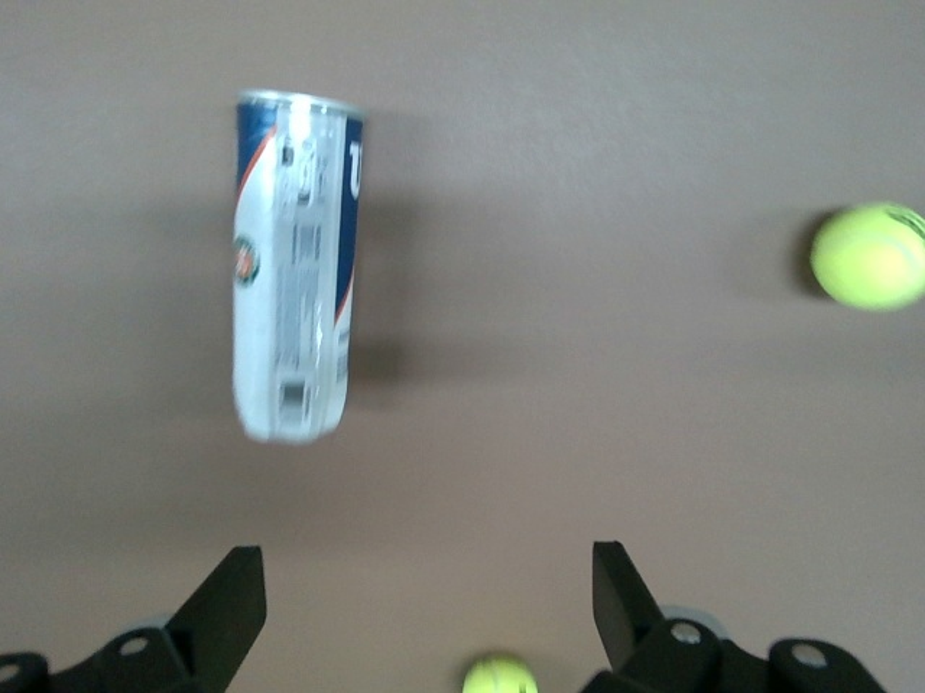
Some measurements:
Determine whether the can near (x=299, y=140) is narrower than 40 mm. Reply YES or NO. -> NO
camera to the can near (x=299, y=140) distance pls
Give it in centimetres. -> 30.7 cm
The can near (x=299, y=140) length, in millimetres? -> 209 mm
